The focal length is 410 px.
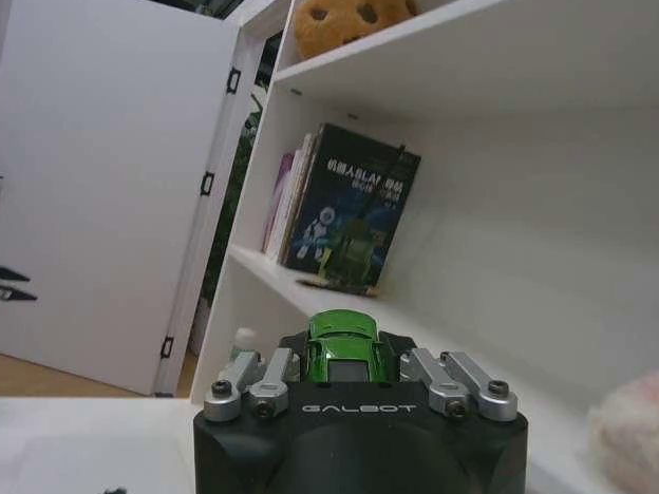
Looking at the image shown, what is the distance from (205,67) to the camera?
7.104 feet

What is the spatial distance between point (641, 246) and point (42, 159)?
8.203 ft

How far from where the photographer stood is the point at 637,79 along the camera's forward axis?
412mm

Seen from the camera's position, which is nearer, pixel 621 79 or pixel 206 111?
pixel 621 79

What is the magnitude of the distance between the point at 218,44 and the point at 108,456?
2.09m

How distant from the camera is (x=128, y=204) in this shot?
85.93 inches

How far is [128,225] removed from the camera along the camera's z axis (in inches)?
86.47

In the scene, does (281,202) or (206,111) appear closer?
(281,202)

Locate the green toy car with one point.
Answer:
[342,353]

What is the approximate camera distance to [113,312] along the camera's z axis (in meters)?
2.24

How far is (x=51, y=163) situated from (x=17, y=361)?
3.670ft

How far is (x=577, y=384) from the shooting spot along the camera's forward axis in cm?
46.0

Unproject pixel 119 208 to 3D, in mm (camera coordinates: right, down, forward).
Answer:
(-1117, -205, 2179)

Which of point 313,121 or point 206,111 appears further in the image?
point 206,111

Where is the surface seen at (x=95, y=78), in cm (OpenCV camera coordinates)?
(-119.8, -86.4, 209.3)

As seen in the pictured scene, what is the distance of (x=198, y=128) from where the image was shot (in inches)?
86.40

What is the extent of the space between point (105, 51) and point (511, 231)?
2283 mm

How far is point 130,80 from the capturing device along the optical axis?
2117mm
